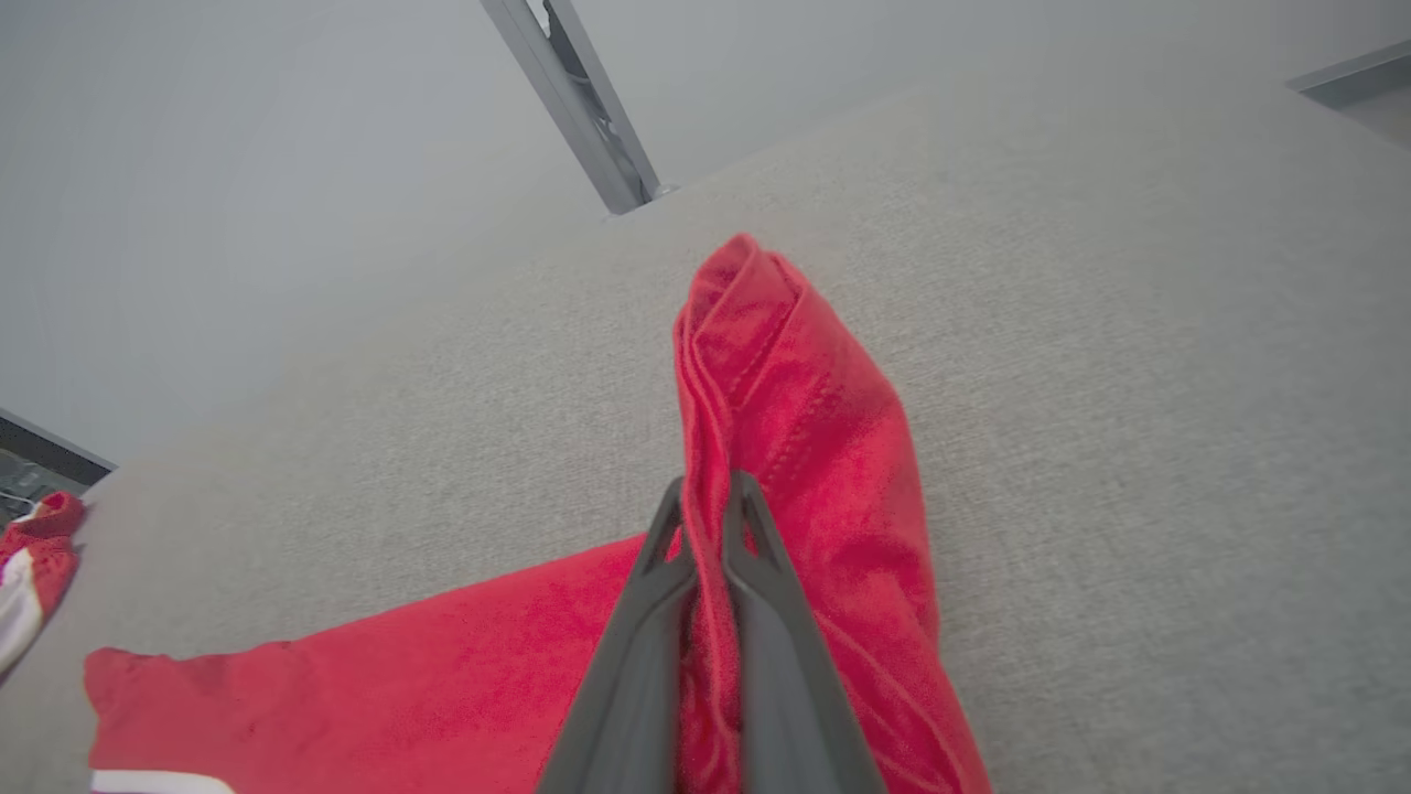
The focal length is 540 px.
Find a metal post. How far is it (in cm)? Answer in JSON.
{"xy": [572, 98], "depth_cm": 56.4}
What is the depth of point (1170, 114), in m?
0.231
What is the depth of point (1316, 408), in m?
0.143
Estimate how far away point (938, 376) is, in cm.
18.9
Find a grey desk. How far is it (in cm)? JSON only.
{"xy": [1102, 330], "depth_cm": 17.8}
